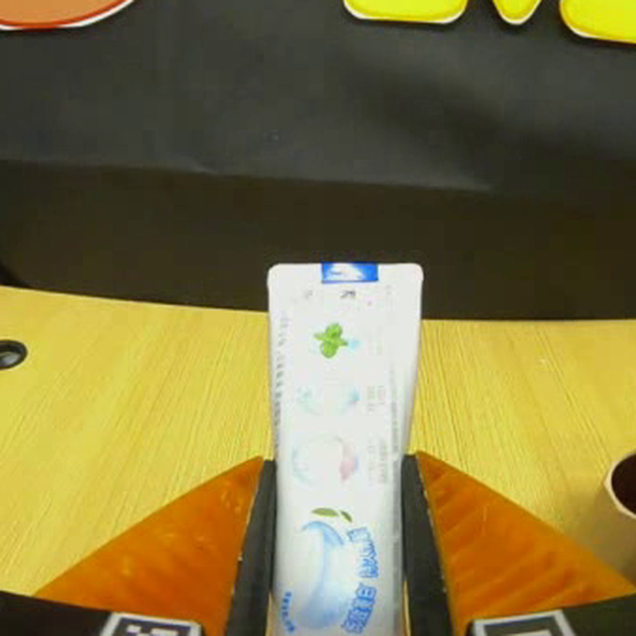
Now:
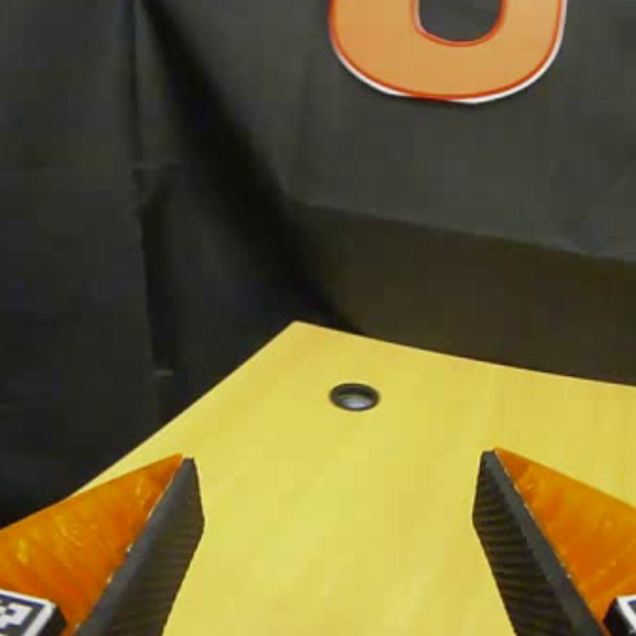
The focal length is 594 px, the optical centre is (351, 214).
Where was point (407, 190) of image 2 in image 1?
[24, 130]
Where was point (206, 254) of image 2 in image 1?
out of view
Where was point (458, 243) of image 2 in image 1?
[78, 179]
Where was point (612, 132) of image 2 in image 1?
[227, 38]
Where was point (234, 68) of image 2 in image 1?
out of view
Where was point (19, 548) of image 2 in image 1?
on the gripper
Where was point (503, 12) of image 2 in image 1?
out of view
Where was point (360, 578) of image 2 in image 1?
out of view
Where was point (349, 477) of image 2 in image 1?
out of view
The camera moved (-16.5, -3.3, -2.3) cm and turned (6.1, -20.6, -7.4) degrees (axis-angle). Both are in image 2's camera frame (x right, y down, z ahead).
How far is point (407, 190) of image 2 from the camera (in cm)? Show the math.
Same point in image 1: (24, 130)
Lens distortion: too large to triangulate
Estimated depth ≈ 62.2 cm
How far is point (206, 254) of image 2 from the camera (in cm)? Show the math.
Same point in image 1: out of view, so can't triangulate
Estimated depth ≈ 72.0 cm
